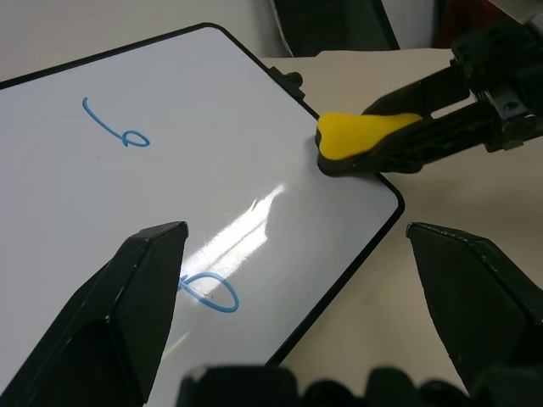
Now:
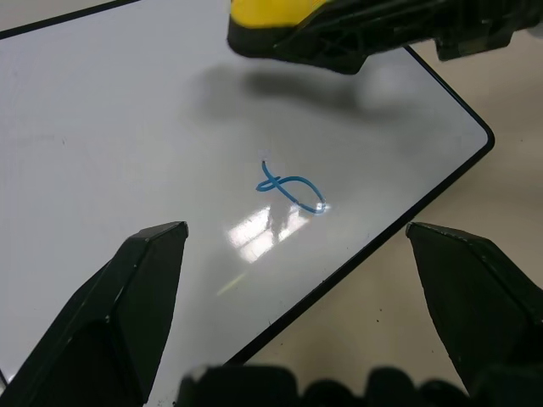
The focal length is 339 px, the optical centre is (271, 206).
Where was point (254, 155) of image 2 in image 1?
hidden
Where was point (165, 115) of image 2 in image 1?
[56, 219]
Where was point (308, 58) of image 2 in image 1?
moved
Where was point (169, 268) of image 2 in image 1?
on the gripper
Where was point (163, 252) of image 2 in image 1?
on the gripper
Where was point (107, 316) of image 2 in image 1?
on the gripper
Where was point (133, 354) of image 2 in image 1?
on the gripper
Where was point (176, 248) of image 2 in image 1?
on the gripper
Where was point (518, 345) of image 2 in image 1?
on the gripper
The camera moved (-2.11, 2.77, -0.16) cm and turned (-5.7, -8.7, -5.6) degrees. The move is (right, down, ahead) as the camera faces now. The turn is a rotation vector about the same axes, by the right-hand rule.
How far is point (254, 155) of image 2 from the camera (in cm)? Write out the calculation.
Same point in image 1: hidden, so can't triangulate
Depth by eye ≈ 17.3 cm
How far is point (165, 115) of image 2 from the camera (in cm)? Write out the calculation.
Same point in image 1: (56, 219)
Lens distortion: small
With the camera's turn undone = (56, 219) rotated by (5.7, 8.7, 5.6) degrees = (123, 168)
Shift in y = 168 - 115 = 53 px
Pixels from centre = 168 - 206 = -38 px
Depth = (focal length · move down - pixels from centre · move ahead) / shift = (339 · 2.77 - (-38) · (-0.16)) / 53 = (939.03 - 6.08) / 53 = 932.95 / 53 = 17.6 cm
